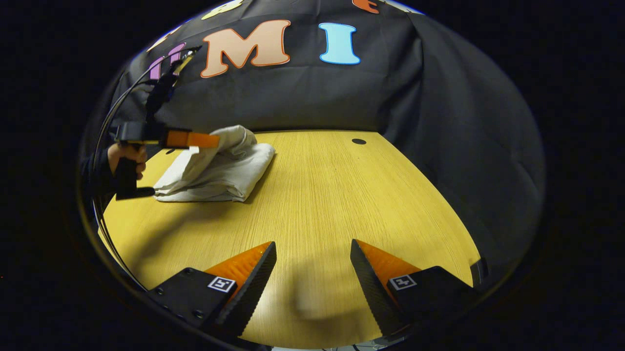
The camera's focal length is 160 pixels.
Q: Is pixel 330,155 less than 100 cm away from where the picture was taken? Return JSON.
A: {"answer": true}
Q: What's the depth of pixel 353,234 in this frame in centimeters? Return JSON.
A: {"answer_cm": 23.3}
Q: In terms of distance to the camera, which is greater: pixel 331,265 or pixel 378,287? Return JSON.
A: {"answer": "pixel 331,265"}
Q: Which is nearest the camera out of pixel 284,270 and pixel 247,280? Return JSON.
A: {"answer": "pixel 247,280"}
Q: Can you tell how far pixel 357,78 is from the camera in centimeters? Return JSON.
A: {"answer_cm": 48.0}
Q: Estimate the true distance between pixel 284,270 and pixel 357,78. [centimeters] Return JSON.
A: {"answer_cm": 69.9}
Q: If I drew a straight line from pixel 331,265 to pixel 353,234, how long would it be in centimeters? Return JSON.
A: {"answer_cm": 7.1}
